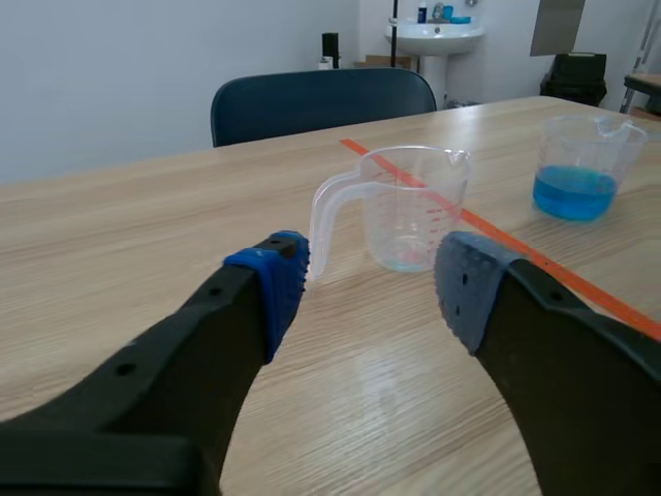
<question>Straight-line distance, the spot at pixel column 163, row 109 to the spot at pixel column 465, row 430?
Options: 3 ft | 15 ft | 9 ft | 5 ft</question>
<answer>5 ft</answer>
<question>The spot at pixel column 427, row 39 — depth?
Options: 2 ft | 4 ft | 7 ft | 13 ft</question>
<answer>7 ft</answer>
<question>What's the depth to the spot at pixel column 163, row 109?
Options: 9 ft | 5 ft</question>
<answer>5 ft</answer>
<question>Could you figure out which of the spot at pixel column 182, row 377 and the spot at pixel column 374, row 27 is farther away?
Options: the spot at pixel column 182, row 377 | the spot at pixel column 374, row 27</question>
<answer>the spot at pixel column 374, row 27</answer>
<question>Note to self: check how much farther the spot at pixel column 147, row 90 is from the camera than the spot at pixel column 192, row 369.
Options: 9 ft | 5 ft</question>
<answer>5 ft</answer>
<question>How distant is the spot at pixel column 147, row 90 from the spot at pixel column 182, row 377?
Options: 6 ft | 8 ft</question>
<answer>6 ft</answer>
